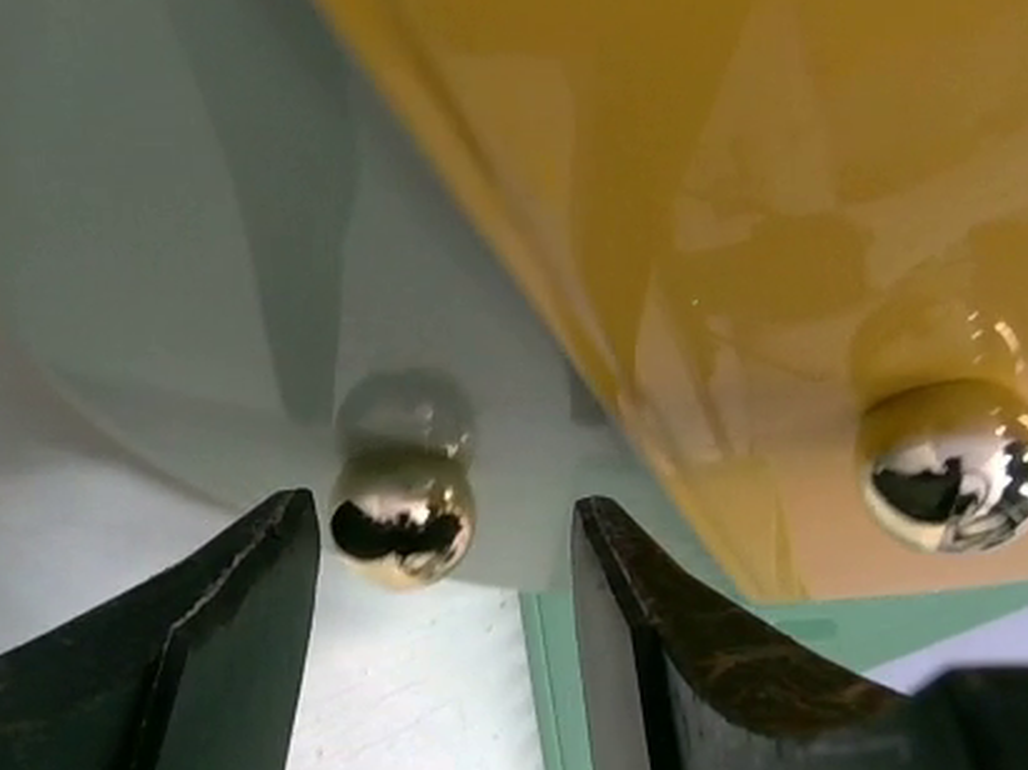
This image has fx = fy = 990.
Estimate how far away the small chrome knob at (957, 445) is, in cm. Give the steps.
Actual size ≈ 2.2 cm
Edges: (957, 381), (957, 553)
Apparent size = 553 − 381 = 172 px
Depth = focal length × actual size ÷ apparent size = 990 × 2.2 ÷ 172 = 12.7 cm
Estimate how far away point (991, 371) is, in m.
0.12
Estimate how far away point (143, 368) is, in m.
0.13
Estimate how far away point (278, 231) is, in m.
0.11
